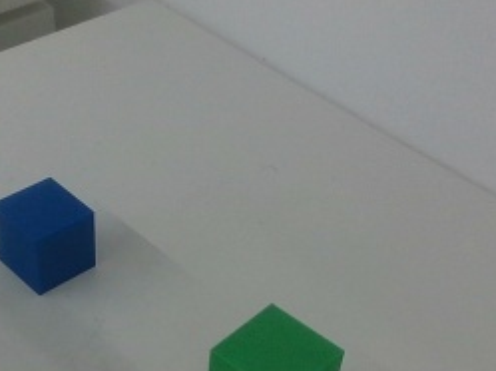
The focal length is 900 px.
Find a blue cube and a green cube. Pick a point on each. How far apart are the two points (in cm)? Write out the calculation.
Blue cube: pixel (46, 232), depth ≈ 59.4 cm
Green cube: pixel (275, 362), depth ≈ 45.8 cm
Offset in the image plane ≈ 15.7 cm
Depth offset = 59.4 - 45.8 = 13.6 cm
Total distance = √(offset in the image plane² + depth offset²) = √(15.7² + 13.6²) = 20.8 cm
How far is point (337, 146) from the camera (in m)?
0.775
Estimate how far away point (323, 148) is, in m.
0.771
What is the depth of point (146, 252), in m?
0.665
